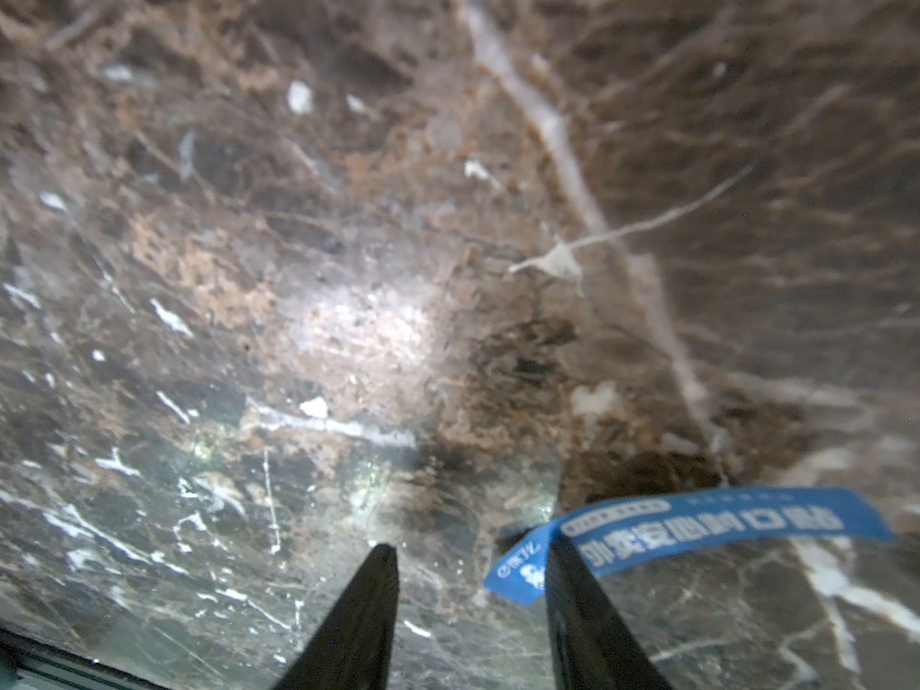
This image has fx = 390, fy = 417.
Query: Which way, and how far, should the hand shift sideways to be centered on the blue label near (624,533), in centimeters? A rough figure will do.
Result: right: 3 centimeters
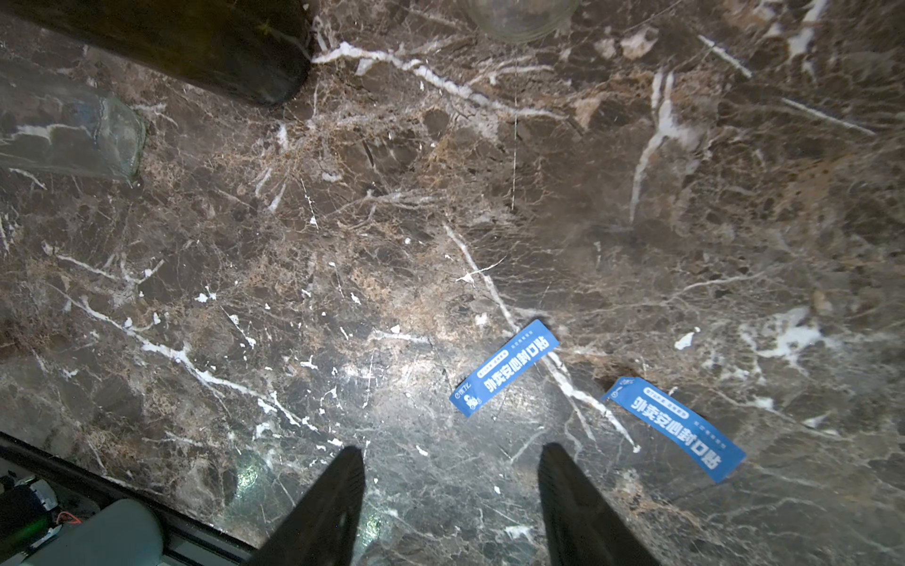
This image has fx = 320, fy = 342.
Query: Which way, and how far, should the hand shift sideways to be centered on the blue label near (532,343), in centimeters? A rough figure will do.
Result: right: 5 centimeters
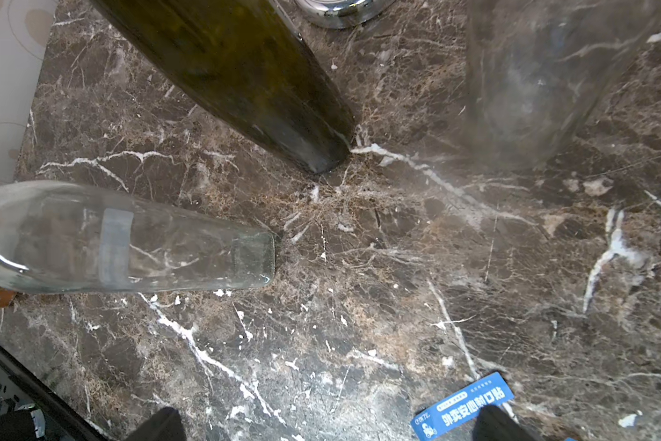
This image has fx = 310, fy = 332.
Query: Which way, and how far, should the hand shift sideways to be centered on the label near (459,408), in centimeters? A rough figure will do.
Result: right: 10 centimeters
